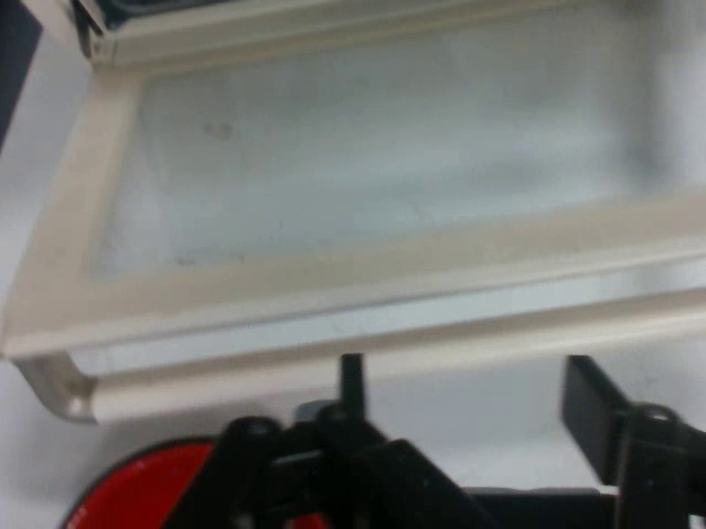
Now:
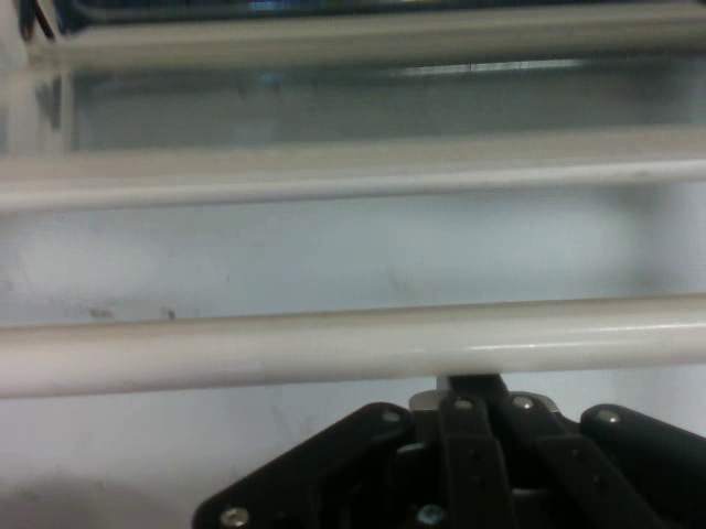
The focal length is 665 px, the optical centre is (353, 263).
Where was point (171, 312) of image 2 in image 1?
[240, 255]
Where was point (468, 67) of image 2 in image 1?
[462, 4]
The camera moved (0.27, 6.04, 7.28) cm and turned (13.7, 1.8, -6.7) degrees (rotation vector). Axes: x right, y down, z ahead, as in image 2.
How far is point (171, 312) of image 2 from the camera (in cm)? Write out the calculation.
In image 1: (240, 255)
Lens distortion: small
With the camera's turn undone = (240, 255) rotated by (-13.7, -1.8, 6.7) degrees = (208, 402)
Parallax in y = 402 - 312 = 90 px
Pixels from centre = 402 - 263 = 139 px
Depth = (focal length * move down - pixels from centre * move ahead) / parallax = (665 * 6.04 - 139 * 7.28) / 90 = (4016.6 - 1011.92) / 90 = 3004.68 / 90 = 33.4 cm
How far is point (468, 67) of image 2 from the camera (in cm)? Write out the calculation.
In image 1: (462, 4)
Lens distortion: small
With the camera's turn undone = (462, 4) rotated by (-13.7, -1.8, 6.7) degrees = (454, 187)
Parallax in y = 187 - 67 = 120 px
Pixels from centre = 187 - 263 = -76 px
Depth = (focal length * move down - pixels from centre * move ahead) / parallax = (665 * 6.04 - (-76) * 7.28) / 120 = (4016.6 - (-553.28)) / 120 = 4569.88 / 120 = 38.1 cm
